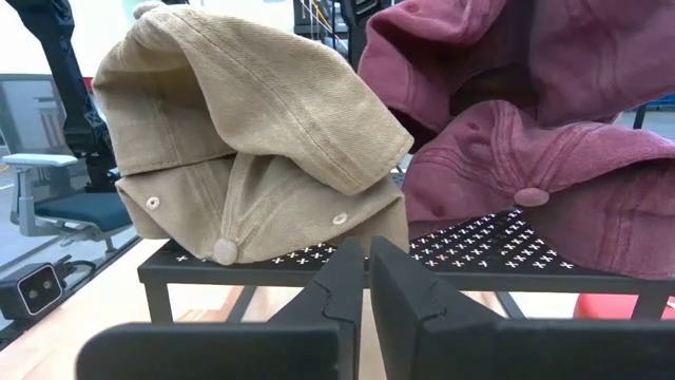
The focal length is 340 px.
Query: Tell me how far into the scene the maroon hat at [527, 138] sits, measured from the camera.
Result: It's roughly 21.1 cm from the lens.
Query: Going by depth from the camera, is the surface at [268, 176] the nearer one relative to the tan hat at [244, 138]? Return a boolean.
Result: false
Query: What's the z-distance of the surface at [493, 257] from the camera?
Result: It's about 24.0 cm away.
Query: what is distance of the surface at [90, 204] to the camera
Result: 134.5 cm, roughly.
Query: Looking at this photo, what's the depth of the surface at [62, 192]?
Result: Roughly 143.1 cm from the viewpoint.
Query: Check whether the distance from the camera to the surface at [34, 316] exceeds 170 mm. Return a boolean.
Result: true
